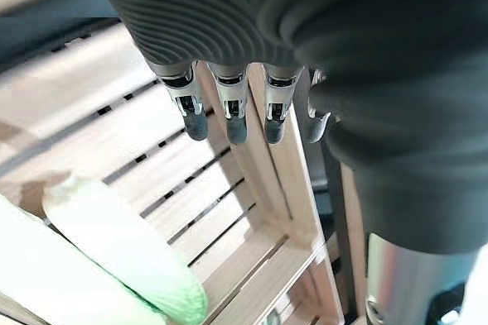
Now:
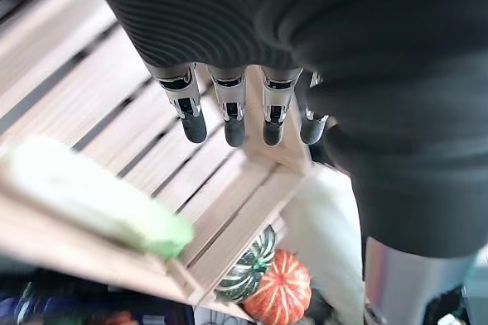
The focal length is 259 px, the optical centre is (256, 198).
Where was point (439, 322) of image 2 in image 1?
on the gripper
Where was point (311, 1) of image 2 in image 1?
on the gripper
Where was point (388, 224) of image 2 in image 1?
on the gripper
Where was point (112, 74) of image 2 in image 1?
[126, 132]
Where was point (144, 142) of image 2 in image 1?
[146, 203]
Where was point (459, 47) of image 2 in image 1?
on the gripper
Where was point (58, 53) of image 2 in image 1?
[73, 107]
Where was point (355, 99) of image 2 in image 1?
on the gripper
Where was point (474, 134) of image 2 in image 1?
on the gripper
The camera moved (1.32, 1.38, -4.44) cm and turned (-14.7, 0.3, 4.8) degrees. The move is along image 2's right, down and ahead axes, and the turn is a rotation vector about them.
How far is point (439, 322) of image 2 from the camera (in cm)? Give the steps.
Same point in image 1: it moves with the camera, so can't triangulate
Depth by eye ≈ 10.6 cm
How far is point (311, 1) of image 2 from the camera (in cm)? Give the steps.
Same point in image 1: it moves with the camera, so can't triangulate
Depth by eye ≈ 4.7 cm
